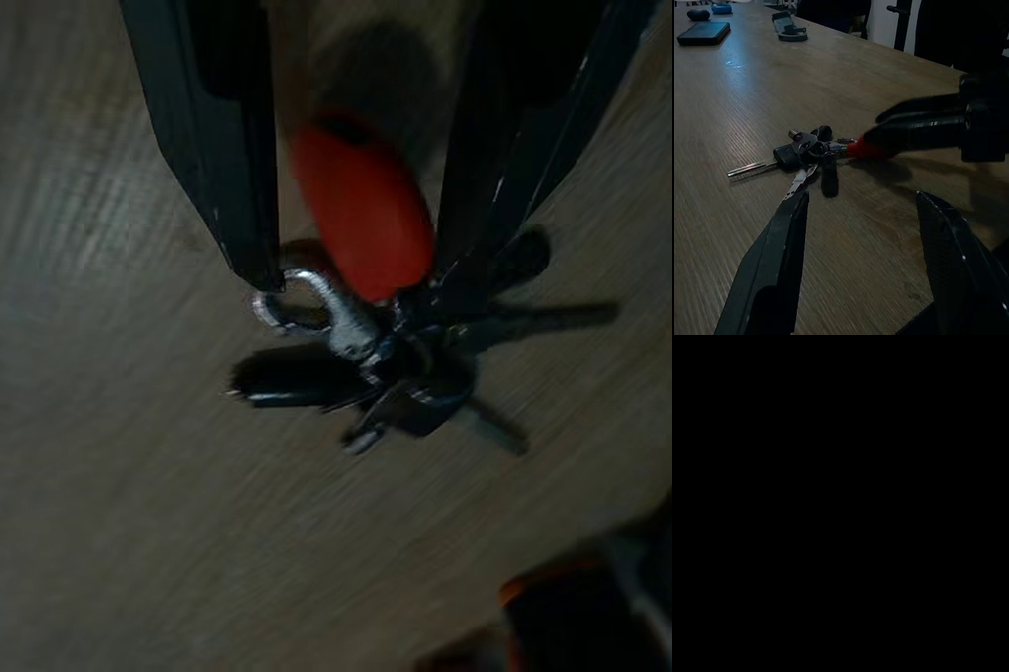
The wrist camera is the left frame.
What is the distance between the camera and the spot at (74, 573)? Looks like 22.7 cm.
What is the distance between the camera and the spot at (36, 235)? Looks like 13.2 cm.
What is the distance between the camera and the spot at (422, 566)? Looks like 26.1 cm.
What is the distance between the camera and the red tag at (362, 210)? Looks like 9.3 cm.
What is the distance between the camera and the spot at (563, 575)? Looks like 27.7 cm.
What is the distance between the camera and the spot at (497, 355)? Looks like 18.2 cm.
